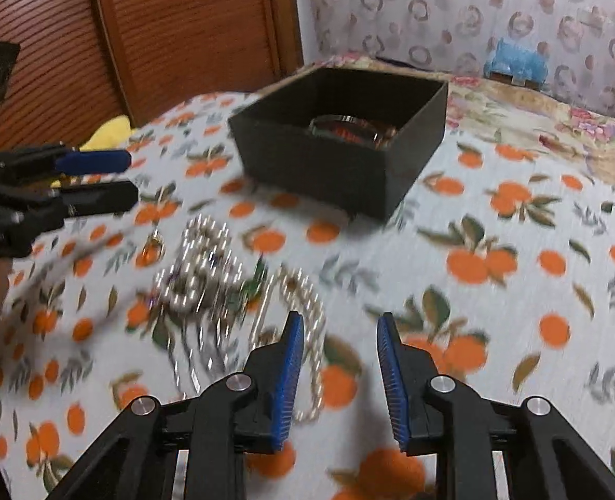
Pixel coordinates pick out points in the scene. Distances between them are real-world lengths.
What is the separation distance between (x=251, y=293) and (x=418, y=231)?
0.108 metres

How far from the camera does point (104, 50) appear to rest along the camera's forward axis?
66.4 centimetres

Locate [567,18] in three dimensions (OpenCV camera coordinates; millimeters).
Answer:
(1398, -1302, 956)

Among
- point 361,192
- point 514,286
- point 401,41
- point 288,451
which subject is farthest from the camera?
point 401,41

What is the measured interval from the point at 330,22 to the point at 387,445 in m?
2.407

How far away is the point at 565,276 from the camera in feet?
0.480

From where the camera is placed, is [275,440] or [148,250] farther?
[148,250]

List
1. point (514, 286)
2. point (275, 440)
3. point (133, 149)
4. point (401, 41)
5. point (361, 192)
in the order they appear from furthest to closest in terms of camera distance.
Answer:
1. point (401, 41)
2. point (133, 149)
3. point (361, 192)
4. point (514, 286)
5. point (275, 440)

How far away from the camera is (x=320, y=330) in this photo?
15.9 cm

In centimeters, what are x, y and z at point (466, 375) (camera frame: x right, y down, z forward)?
(7.3, 5.9, 12.7)

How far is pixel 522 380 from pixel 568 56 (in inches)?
80.56

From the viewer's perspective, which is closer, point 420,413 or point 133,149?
point 420,413

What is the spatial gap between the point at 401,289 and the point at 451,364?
0.163 feet

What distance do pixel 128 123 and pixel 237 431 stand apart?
2.594ft

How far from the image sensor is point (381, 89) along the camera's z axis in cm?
25.5

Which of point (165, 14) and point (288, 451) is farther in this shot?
point (165, 14)

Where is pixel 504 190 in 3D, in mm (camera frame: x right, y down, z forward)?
(146, -44, 202)

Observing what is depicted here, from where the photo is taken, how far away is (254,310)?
0.174 m

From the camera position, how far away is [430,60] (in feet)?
5.502

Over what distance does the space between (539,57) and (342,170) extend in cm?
196.0

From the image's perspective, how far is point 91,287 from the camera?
0.685ft

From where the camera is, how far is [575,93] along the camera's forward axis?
3.938ft

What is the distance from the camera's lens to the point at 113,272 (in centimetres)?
21.4
